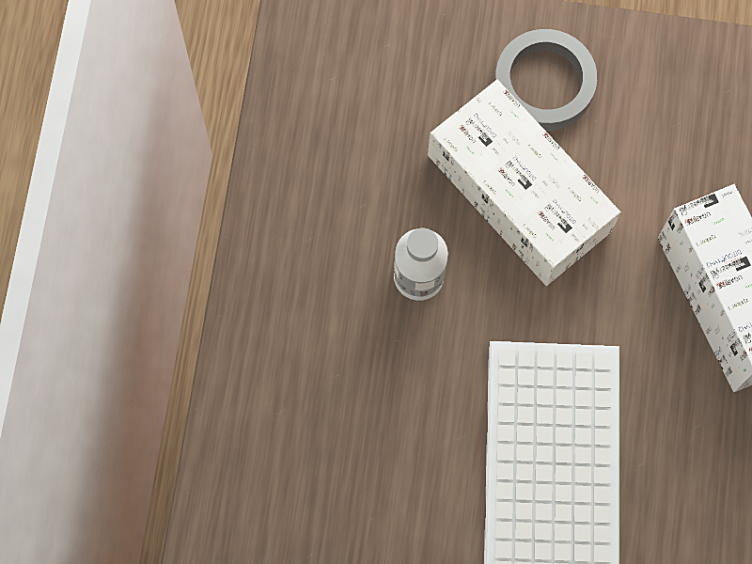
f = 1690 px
Say the depth of the surface at [720, 102].
=> about 1.77m
What depth would a depth sensor at the camera report for the box at [522, 182]?
=> about 1.68m
Let me know the depth of the keyboard at [552, 454].
=> about 1.65m
How far do you reckon the keyboard at [552, 454] is from the box at [522, 182]?
=> about 0.27m
I want to know how far the bottle at [420, 264] is from the camera.
=> about 1.62m
Looking at this photo, what's the depth of the surface at [555, 48]?
=> about 1.78m
How much distance separates the camera from the surface at [509, 388]?
=> about 1.67m
Is the surface at [8, 385] farther from the camera than the surface at [214, 498], or is it the other way around?
=> the surface at [214, 498]
